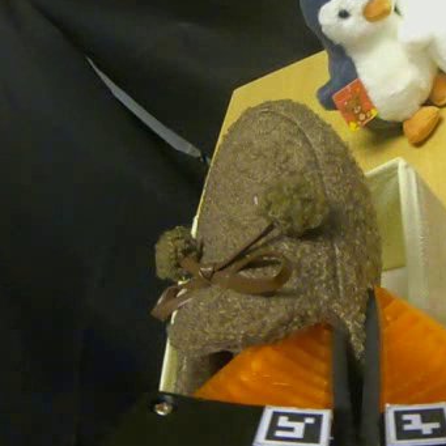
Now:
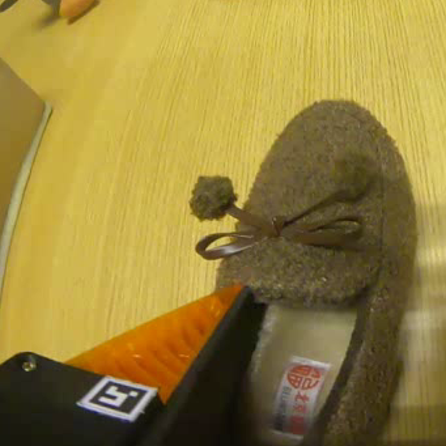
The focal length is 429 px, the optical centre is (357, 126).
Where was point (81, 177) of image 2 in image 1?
out of view
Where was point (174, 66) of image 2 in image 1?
out of view
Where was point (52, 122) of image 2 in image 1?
out of view
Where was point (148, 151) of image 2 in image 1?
out of view
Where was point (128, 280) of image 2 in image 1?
out of view
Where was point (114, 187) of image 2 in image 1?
out of view
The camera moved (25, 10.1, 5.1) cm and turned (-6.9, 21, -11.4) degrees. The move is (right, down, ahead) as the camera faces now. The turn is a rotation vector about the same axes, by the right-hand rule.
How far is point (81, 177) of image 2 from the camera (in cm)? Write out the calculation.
In image 1: out of view, so can't triangulate
Depth by eye ~ 29.6 cm
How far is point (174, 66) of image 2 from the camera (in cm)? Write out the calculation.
In image 1: out of view, so can't triangulate
Depth by eye ~ 35.2 cm
